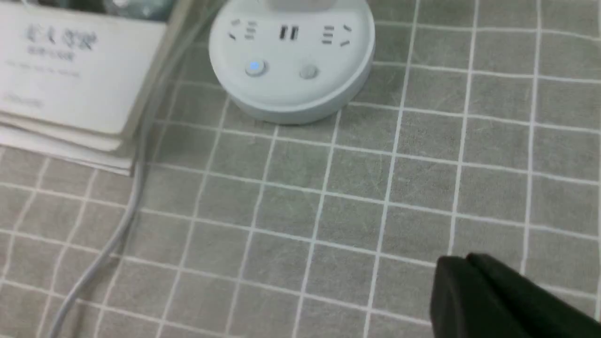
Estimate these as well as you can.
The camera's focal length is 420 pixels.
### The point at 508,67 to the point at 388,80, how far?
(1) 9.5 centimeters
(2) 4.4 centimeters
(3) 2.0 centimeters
(1) 9.5 centimeters

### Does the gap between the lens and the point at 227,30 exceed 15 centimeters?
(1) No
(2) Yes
(2) Yes

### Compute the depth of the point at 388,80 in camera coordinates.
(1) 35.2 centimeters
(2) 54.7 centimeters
(1) 35.2 centimeters

